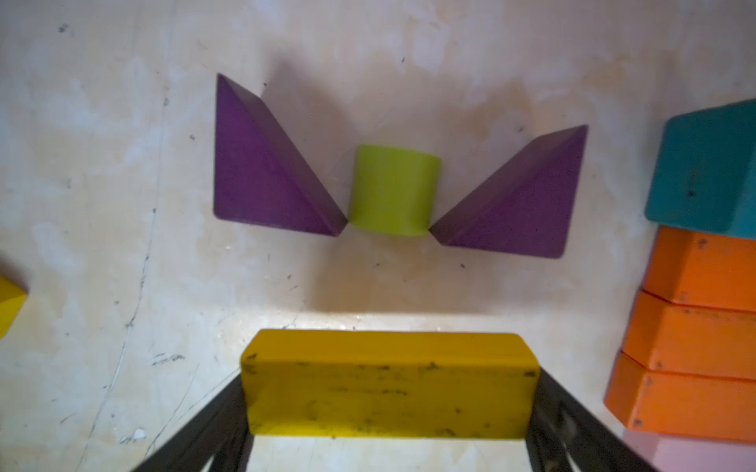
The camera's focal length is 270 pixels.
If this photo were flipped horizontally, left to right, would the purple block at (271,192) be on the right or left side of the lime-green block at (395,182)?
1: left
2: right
2
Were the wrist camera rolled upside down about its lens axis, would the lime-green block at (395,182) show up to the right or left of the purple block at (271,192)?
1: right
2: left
2
